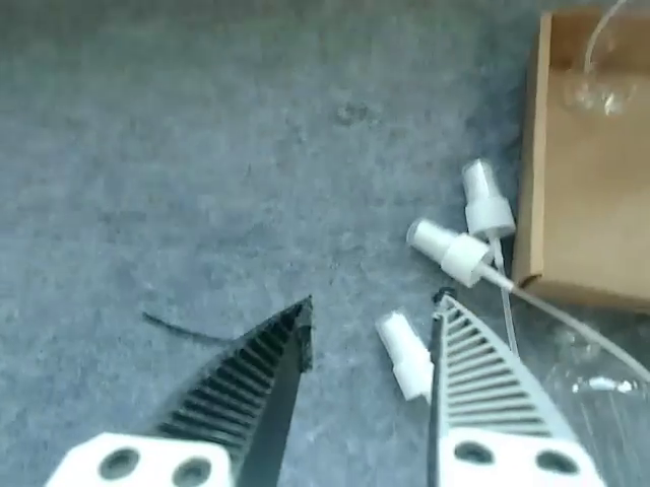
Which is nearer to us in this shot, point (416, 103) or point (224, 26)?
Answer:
Point (416, 103)
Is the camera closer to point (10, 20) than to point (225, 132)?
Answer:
No
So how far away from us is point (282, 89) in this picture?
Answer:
About 0.304 meters
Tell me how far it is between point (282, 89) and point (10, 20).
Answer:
About 0.260 meters
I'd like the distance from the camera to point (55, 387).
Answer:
About 0.265 meters
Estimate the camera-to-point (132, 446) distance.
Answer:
About 0.077 meters
